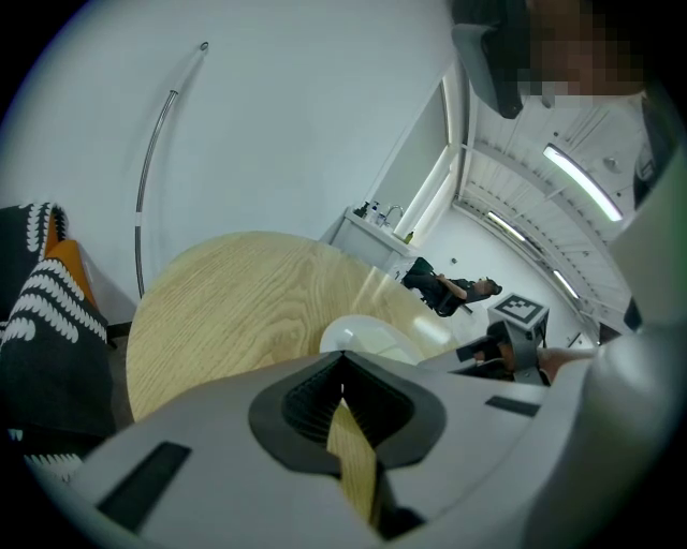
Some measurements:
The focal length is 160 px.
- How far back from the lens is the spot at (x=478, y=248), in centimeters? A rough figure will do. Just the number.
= 324
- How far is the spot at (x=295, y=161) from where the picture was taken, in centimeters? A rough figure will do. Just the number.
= 57
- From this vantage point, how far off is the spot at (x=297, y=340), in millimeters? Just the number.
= 236
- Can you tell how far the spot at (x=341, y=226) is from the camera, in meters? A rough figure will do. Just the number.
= 1.02
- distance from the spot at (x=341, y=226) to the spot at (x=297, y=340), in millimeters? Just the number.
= 887
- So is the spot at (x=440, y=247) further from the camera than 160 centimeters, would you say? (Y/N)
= Y
